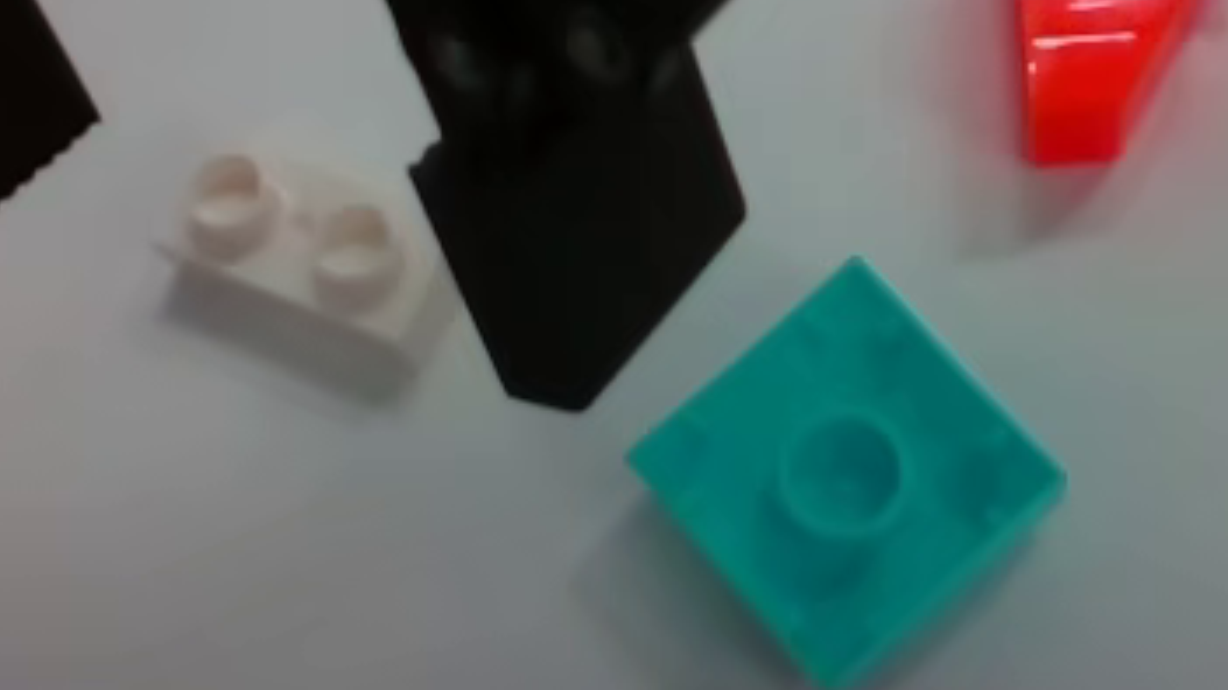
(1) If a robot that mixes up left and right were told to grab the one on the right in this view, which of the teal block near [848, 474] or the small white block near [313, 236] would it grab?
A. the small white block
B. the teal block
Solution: A. the small white block
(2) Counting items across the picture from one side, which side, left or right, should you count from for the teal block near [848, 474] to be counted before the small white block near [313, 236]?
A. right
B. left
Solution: A. right
